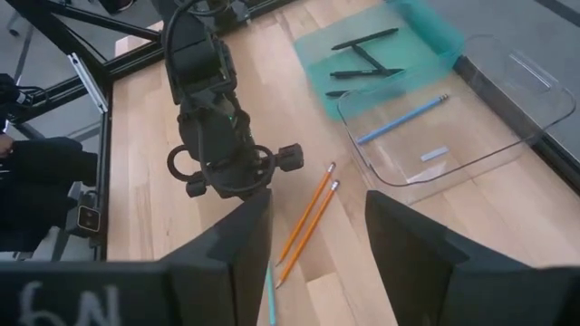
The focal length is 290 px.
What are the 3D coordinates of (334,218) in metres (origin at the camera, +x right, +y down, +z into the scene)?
(0.071, 0.085, 0.452)

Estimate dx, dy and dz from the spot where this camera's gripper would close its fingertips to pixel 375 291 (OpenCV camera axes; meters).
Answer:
(0.105, 0.151, 0.278)

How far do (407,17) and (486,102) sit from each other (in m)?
0.250

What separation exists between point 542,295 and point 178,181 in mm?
582

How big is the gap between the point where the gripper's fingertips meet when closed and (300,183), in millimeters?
387

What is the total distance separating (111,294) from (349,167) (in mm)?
469

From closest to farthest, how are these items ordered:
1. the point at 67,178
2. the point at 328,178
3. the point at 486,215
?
the point at 486,215 → the point at 328,178 → the point at 67,178

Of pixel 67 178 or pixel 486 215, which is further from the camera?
pixel 67 178

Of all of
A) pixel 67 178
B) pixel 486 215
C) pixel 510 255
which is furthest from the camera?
pixel 67 178

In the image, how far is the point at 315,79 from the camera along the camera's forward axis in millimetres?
603

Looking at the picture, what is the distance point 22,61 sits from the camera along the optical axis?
2745 millimetres

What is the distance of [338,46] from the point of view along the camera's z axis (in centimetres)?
61.9

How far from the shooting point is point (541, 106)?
0.423 m

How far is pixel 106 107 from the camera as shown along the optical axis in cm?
73.2

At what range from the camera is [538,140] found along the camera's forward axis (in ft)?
1.384

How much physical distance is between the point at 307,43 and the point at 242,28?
10.02 inches

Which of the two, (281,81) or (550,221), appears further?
(281,81)

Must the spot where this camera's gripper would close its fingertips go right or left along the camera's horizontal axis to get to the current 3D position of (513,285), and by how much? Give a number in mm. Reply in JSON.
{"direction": "right", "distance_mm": 24}

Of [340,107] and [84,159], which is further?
[84,159]

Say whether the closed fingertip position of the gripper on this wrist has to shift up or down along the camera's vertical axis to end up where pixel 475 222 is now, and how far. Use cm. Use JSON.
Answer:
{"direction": "down", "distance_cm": 6.2}

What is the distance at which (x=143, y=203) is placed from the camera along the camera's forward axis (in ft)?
1.839

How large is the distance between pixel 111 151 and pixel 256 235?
2.288ft

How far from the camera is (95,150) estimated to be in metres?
0.672

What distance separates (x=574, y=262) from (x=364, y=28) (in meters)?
0.513

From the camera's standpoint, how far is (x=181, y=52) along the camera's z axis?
1.205ft

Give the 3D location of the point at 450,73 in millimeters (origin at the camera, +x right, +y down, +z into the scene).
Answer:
(294, -163, 528)

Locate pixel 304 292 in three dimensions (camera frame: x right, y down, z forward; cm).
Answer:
(2.2, 18.1, 40.9)
